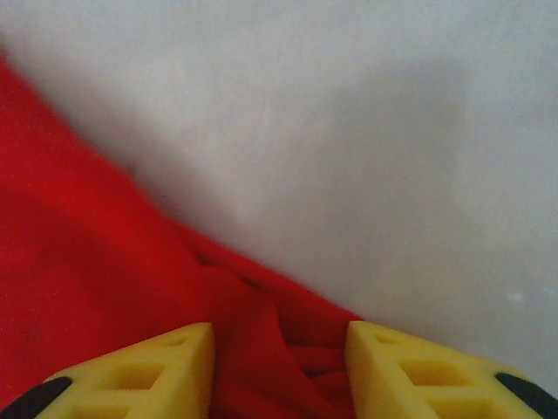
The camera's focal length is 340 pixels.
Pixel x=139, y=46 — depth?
8.9 centimeters
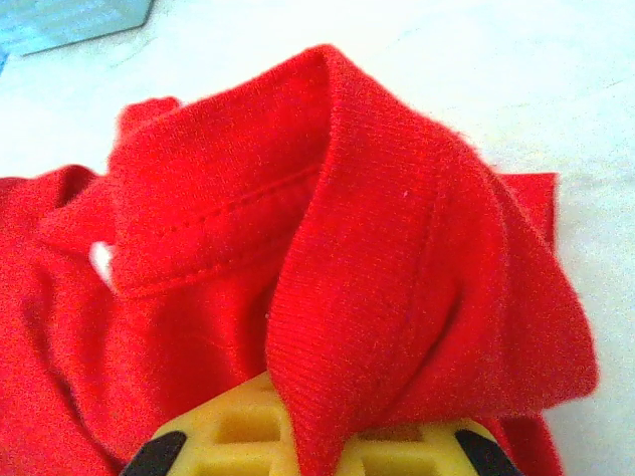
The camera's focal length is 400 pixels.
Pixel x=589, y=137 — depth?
16.8 centimeters
